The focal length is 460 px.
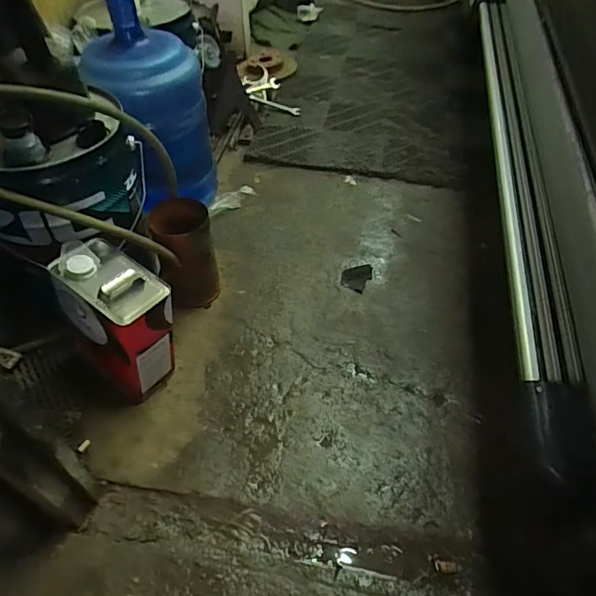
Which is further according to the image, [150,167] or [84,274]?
[150,167]

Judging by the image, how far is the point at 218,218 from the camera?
121.9 centimetres

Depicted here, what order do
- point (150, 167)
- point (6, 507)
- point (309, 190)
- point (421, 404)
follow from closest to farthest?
point (6, 507) < point (421, 404) < point (150, 167) < point (309, 190)

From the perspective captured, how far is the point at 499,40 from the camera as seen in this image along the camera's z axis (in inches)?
46.39

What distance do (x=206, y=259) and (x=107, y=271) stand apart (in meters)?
0.201

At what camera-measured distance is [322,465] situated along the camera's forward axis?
799 mm

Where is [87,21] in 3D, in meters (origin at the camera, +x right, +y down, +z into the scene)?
(-0.472, -0.619, 1.040)

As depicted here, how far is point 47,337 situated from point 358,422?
60.4 centimetres

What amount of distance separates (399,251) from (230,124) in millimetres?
701

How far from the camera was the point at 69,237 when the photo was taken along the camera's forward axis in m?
0.782

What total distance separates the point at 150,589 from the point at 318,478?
29.8 centimetres

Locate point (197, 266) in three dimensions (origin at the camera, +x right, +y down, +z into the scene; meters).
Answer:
(-0.198, -0.062, 0.917)

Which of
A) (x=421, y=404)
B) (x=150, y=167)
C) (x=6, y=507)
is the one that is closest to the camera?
(x=6, y=507)

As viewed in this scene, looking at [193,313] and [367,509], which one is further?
[193,313]

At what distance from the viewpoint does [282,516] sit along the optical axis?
748 millimetres

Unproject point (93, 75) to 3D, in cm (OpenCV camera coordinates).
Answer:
(-42.0, -45.7, 95.2)

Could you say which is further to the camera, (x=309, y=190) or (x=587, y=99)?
(x=309, y=190)

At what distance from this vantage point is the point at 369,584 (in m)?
0.693

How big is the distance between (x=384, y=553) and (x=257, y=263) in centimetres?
64.6

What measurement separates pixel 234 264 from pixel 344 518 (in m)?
0.597

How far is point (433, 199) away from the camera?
1.280 meters

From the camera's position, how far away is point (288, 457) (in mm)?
807

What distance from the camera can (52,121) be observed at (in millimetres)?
723
